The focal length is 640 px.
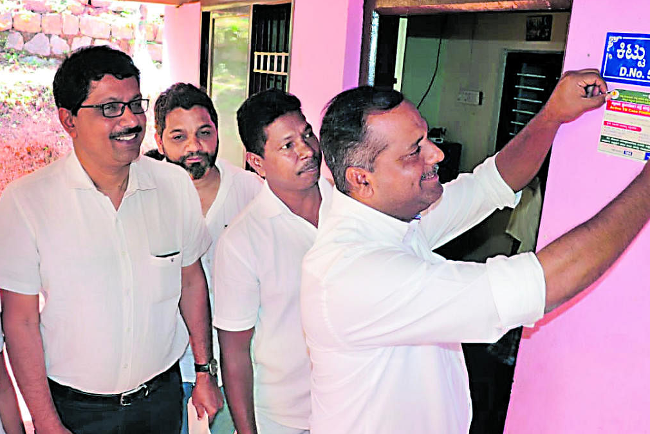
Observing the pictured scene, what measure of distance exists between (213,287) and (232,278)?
323 millimetres

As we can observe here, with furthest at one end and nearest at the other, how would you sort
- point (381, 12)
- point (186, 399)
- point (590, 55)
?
point (381, 12) > point (186, 399) > point (590, 55)

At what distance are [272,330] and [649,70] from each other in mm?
1229

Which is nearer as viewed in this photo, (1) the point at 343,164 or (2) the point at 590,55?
(1) the point at 343,164

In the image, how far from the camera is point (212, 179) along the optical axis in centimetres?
254

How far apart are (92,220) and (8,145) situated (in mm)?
6543

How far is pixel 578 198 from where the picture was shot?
1.84 metres

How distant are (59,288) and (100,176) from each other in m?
0.34

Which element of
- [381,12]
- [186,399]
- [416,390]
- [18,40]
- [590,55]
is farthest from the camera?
[18,40]

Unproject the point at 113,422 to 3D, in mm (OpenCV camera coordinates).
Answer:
(-634, 617, 1946)

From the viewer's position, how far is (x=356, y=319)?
51.8 inches

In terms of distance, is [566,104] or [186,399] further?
[186,399]

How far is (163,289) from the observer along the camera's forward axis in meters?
1.99

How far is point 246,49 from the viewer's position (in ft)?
14.8

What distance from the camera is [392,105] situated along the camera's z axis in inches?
56.8

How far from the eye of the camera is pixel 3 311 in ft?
5.91

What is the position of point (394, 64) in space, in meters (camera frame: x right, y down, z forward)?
(0.34, -0.74, 3.13)

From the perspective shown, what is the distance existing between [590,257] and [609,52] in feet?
2.64

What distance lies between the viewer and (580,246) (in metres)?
1.15

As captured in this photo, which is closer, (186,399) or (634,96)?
(634,96)

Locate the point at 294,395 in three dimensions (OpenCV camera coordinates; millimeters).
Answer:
(-90, 528, 1903)

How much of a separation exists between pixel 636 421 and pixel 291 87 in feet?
8.68

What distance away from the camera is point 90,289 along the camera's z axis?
1.86 m
